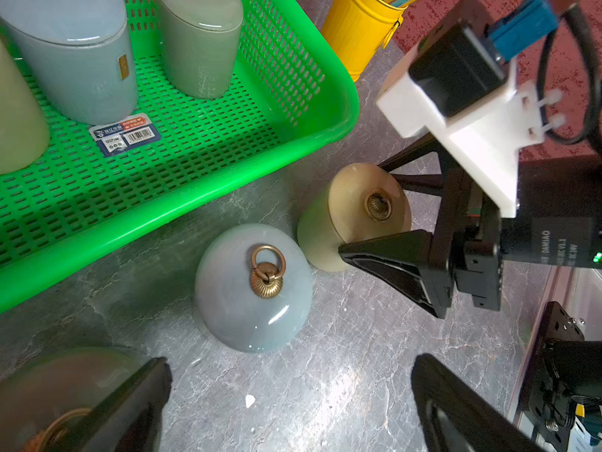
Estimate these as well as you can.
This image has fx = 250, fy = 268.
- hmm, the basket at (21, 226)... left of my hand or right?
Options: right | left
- left
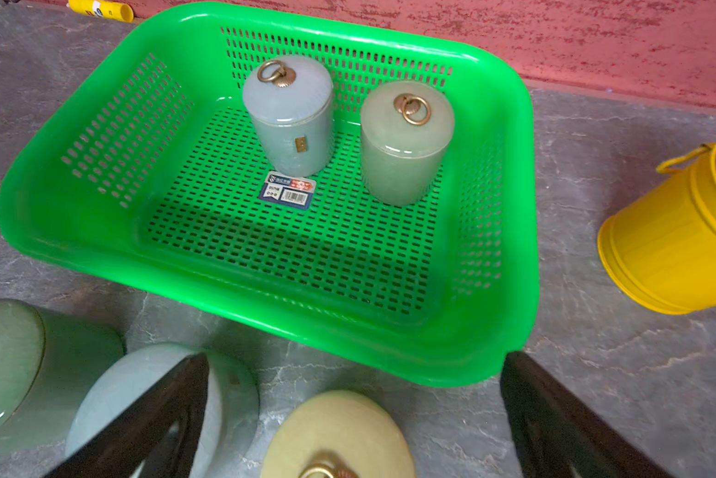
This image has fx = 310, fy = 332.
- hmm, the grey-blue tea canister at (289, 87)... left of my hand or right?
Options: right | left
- left
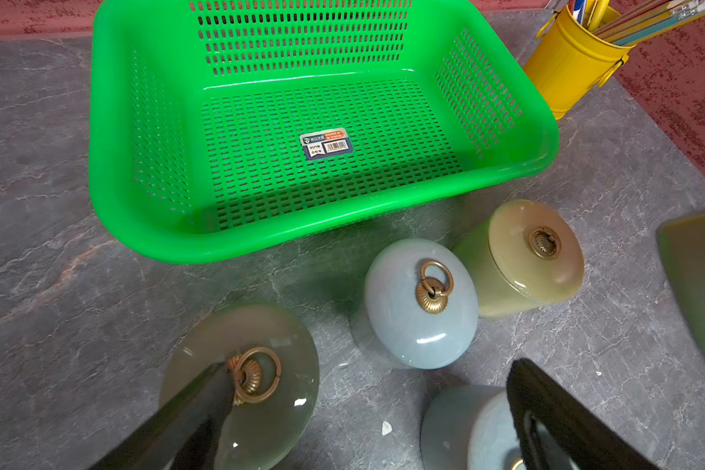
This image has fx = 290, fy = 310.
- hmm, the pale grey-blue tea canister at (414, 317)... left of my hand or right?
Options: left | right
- right
